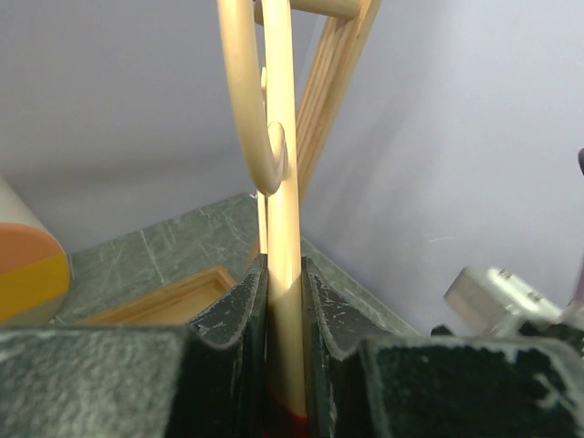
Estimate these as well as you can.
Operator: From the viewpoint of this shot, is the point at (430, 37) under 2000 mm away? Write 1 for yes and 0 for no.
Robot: 1
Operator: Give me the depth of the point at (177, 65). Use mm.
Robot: 625
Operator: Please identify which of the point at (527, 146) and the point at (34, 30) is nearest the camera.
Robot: point at (34, 30)
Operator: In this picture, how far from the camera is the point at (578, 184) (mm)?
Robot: 568
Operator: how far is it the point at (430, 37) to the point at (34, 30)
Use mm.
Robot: 619
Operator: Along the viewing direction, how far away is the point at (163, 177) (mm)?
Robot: 762
